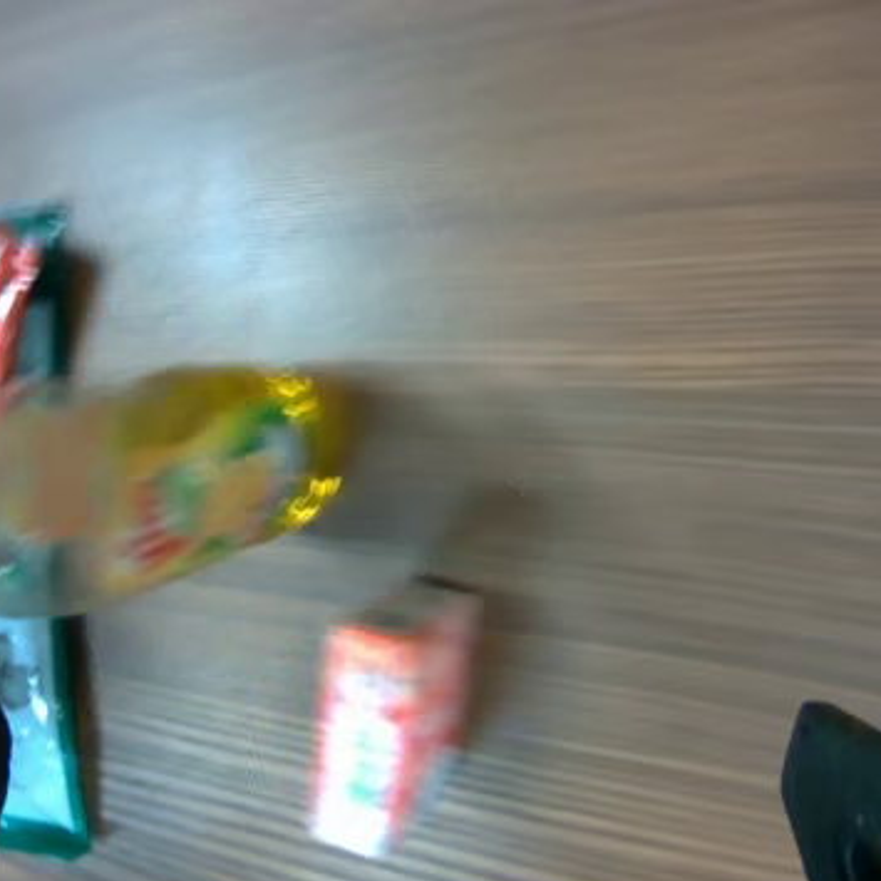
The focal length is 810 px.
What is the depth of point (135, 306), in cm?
31.9
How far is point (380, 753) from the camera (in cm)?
23.5
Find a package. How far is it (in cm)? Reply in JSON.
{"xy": [395, 678], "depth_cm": 22.9}
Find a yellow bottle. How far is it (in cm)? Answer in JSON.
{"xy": [152, 472], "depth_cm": 20.5}
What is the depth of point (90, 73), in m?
0.315
